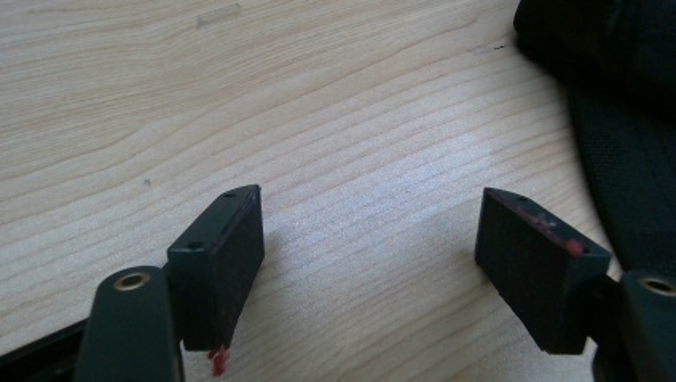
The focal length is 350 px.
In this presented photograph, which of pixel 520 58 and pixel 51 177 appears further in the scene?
pixel 520 58

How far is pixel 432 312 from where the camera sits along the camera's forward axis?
99 mm

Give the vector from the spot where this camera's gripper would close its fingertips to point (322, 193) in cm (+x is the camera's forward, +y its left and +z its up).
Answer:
(0.5, 1.5, 0.7)

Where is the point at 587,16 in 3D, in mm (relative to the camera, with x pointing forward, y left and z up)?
(125, -91, 64)

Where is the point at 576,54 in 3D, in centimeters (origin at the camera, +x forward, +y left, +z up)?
(13.7, -9.5, 5.4)

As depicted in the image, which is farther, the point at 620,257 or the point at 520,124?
the point at 520,124

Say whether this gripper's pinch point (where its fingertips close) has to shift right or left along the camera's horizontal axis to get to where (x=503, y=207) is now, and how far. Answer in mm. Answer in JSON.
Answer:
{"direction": "right", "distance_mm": 29}

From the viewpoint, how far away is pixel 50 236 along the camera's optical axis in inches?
4.29

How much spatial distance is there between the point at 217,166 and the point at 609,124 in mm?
146

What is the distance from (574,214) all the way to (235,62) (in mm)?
143

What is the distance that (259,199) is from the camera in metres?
0.087

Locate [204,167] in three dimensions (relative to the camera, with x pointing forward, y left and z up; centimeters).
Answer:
(12.3, 4.7, 0.8)

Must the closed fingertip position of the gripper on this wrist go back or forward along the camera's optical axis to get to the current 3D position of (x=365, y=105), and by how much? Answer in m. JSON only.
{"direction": "forward", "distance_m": 0.024}

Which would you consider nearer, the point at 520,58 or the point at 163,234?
the point at 163,234

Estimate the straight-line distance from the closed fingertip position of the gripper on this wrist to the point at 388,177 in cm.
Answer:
1.7

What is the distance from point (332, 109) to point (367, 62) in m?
0.031

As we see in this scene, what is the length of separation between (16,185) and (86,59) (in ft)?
0.207

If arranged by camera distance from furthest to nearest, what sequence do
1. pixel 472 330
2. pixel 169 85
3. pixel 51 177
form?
pixel 169 85 → pixel 51 177 → pixel 472 330

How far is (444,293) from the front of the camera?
102 millimetres

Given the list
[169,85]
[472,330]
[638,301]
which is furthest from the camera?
[169,85]

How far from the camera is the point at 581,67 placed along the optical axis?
13.9cm

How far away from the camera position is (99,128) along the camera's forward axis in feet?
0.428

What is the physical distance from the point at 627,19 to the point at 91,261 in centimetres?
19.4

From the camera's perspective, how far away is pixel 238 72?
146 mm

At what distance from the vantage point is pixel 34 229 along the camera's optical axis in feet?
0.361

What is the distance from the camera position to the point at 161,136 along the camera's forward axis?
0.423 feet
